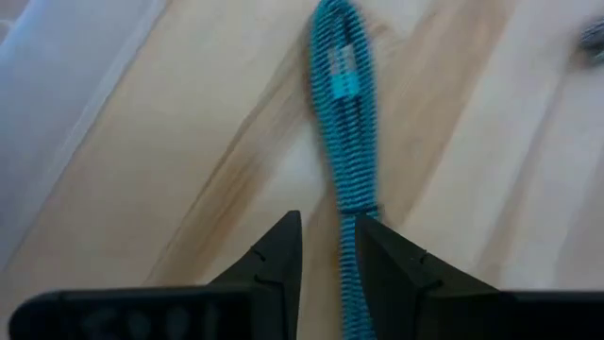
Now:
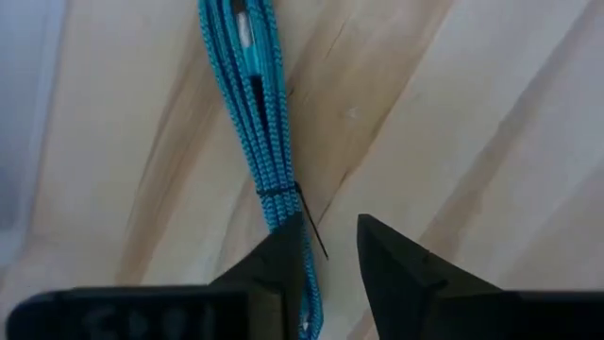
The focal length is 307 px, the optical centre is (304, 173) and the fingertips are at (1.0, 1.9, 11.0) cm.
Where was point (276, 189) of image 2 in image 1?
[360, 209]
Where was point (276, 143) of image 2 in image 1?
[365, 159]
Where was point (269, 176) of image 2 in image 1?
[354, 194]
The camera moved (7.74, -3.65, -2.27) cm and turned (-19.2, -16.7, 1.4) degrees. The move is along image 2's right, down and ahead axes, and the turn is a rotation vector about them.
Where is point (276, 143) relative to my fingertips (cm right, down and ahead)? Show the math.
Same point in image 1: (365, 159)
Lens distortion: small
With the camera's turn undone = (365, 159) rotated by (19.2, 16.7, -1.4) degrees = (476, 38)
Shift in x = 476 − 276 = 200 px
Pixels from centre = 476 − 304 = 172 px
Depth = (focal length × move right − pixels from centre × move ahead) / shift = (307 × 7.74 − 172 × (-2.27)) / 200 = (2376.18 − (-390.44)) / 200 = 2766.62 / 200 = 13.8 cm
Right of the camera = (x − centre x) × depth / focal length = (276 − 304) × 13.8 / 307 = -1.3 cm
Down from the camera = (y − centre y) × depth / focal length = (143 − 173) × 13.8 / 307 = -1.3 cm
From the fingertips = (right, down, depth) − fingertips = (-1.3, -1.3, 13.8) − (1.0, 1.9, 11.0) = (-2.3, -3.2, 2.8) cm
Between the fingers? no
